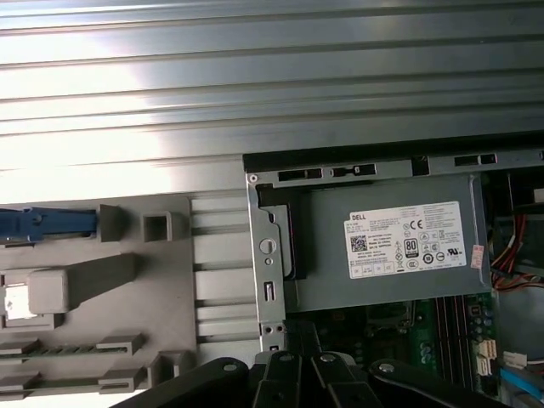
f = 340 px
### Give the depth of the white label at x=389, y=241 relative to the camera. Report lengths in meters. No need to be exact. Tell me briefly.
The z-distance from the camera to the white label at x=389, y=241 is 0.22m.

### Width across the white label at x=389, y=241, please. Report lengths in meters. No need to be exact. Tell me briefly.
The real-world width of the white label at x=389, y=241 is close to 0.04m.

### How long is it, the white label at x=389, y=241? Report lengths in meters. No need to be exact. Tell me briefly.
The maximum extent of the white label at x=389, y=241 is roughly 0.08m.

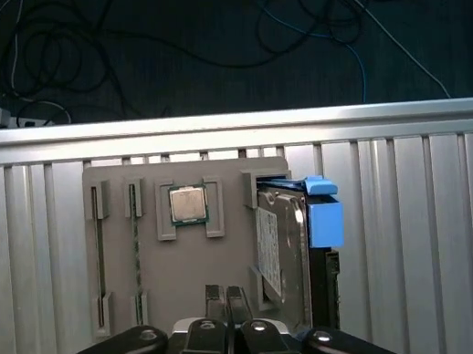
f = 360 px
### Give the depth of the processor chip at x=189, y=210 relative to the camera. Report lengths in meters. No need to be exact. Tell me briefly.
The z-distance from the camera to the processor chip at x=189, y=210 is 0.35m.

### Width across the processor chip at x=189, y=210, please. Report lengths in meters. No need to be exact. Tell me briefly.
The real-world width of the processor chip at x=189, y=210 is close to 0.03m.

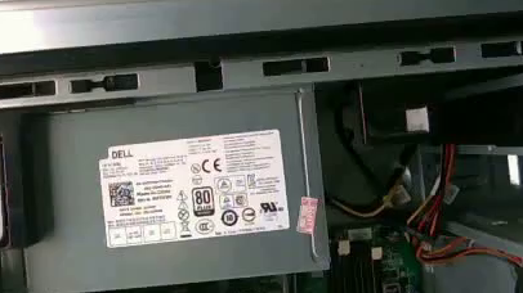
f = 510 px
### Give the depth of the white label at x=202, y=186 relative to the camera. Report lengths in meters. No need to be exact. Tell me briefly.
The z-distance from the camera to the white label at x=202, y=186 is 0.22m.

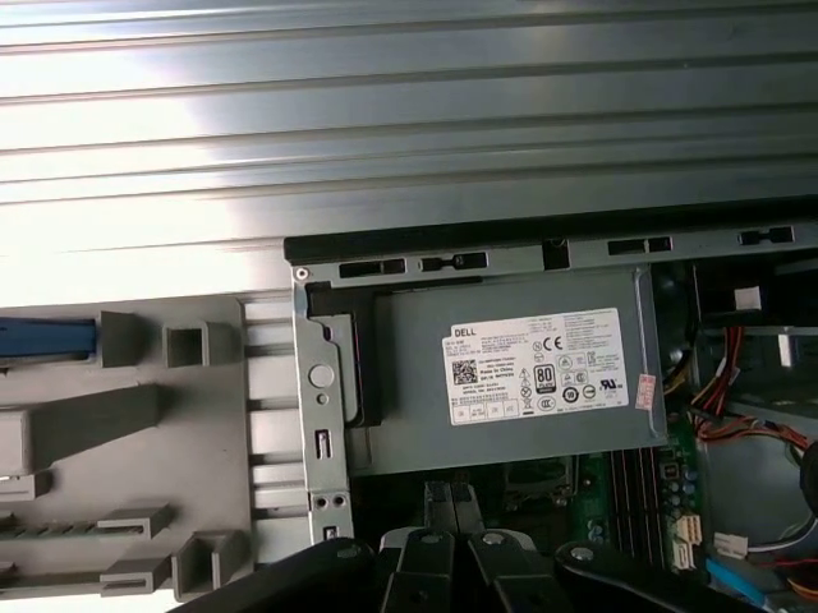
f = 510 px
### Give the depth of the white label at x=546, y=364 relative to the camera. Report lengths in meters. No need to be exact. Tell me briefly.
The z-distance from the camera to the white label at x=546, y=364 is 0.22m.

